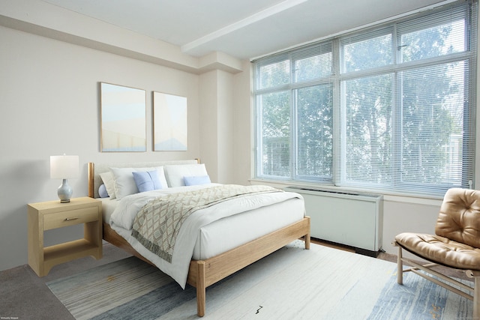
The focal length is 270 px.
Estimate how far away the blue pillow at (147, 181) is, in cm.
330.5
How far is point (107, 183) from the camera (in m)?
3.42
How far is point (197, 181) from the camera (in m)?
3.79
